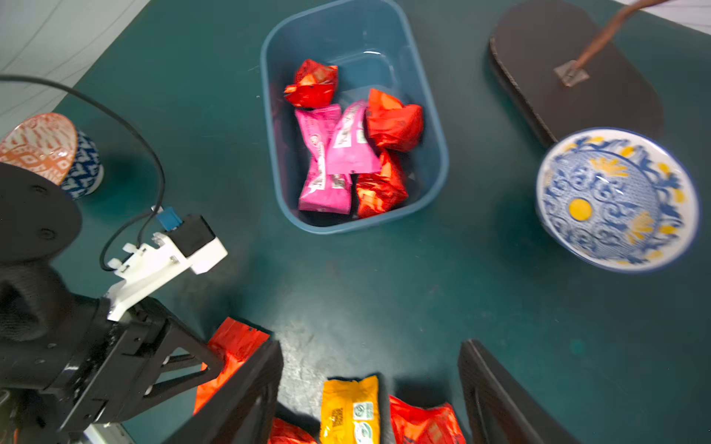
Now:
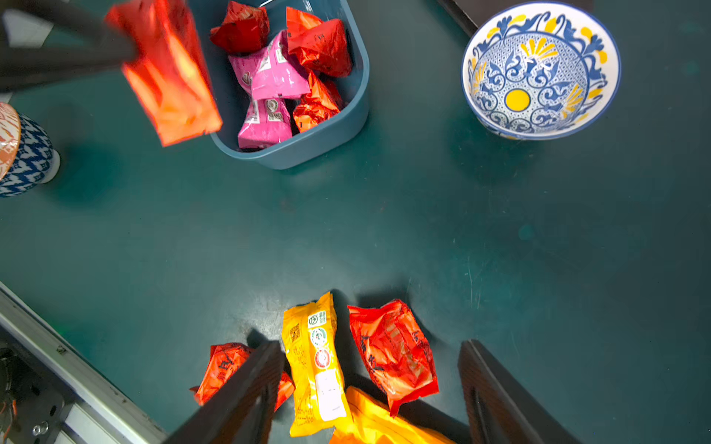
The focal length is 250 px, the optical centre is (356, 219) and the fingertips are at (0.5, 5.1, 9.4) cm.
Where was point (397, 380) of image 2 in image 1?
out of view
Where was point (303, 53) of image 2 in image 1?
[382, 137]
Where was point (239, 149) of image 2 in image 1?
[298, 211]
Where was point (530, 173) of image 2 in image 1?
[586, 285]
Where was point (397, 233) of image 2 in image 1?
[444, 321]
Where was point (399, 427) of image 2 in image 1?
out of view
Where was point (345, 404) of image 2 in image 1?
out of view
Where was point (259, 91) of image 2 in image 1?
[333, 166]
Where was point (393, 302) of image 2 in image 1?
[442, 407]
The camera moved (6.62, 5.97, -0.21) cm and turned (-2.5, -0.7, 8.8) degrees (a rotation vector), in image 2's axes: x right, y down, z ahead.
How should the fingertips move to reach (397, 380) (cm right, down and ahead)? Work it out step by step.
Same point in image 1: out of view, so can't triangulate
Depth by eye ≈ 21.0 cm
Right of the camera ≈ 3.5 cm
Down from the camera ≈ 12.6 cm
From the fingertips = (right, down, depth) − fingertips = (3.5, 12.6, 21.0) − (0.5, 5.1, 9.4) = (3.0, 7.5, 11.6) cm
Between the fingers? no
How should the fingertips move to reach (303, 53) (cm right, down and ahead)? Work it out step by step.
Same point in image 1: (382, 137)
Lens distortion: small
With the camera's turn undone = (382, 137) rotated by (2.5, 0.7, -8.8) degrees = (372, 121)
Shift in x = 372 − 303 = 69 px
Pixels from centre = 372 − 356 = 16 px
Depth = (focal length × move right − pixels from centre × move ahead) ÷ shift = (250 × 6.62 − 16 × (-0.21)) ÷ 69 = (1655 − (-3.36)) ÷ 69 = 1658.36 ÷ 69 = 24.0 cm
Right of the camera ≈ -5.2 cm
Down from the camera ≈ -14.9 cm
From the fingertips = (right, down, depth) − fingertips = (-5.2, -14.9, 24.0) − (0.5, 5.1, 9.4) = (-5.7, -20.0, 14.6) cm
Between the fingers? no
